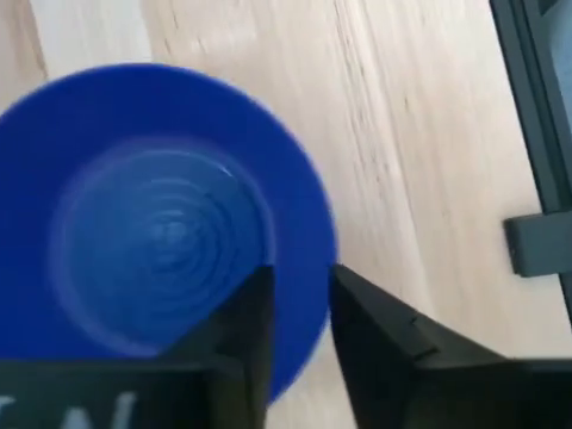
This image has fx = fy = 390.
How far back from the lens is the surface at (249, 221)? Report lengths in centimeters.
14.7 centimeters
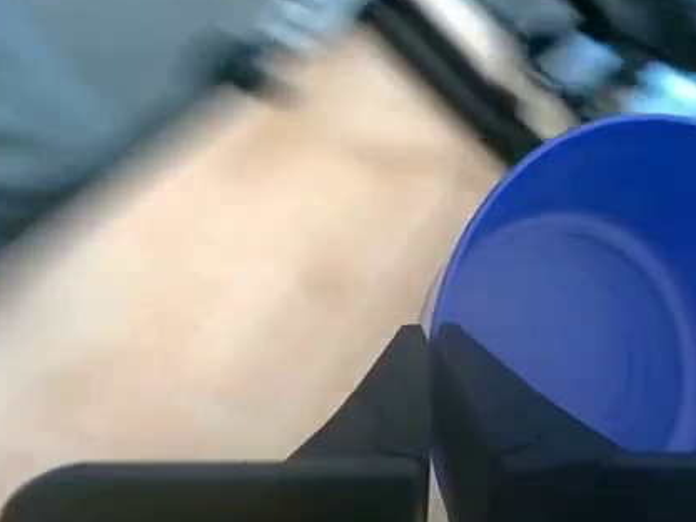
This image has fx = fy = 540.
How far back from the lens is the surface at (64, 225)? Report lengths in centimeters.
31.8 centimeters
